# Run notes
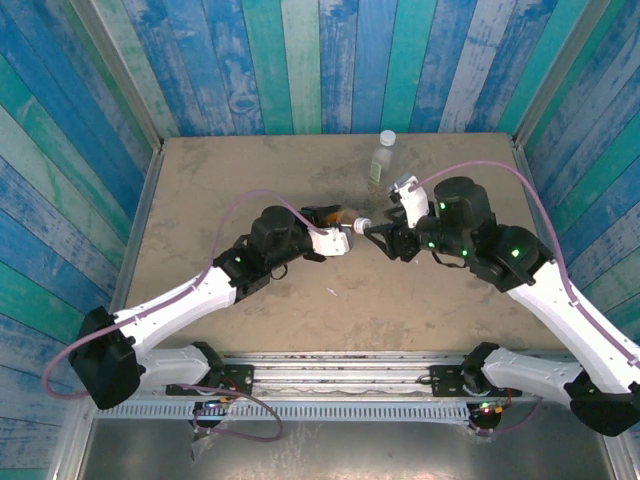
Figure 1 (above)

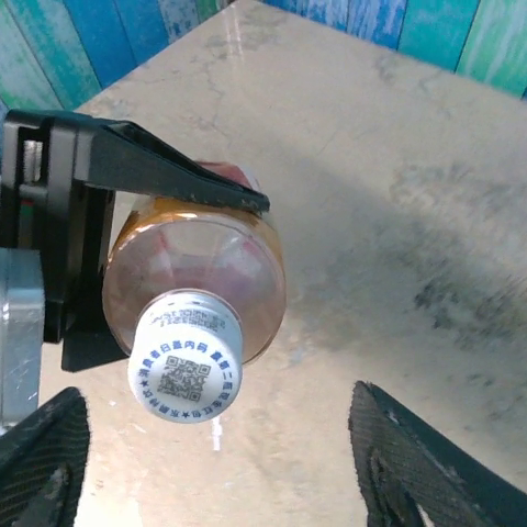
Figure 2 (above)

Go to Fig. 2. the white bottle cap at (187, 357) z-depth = 11 centimetres.
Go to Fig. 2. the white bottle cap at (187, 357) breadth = 3 centimetres.
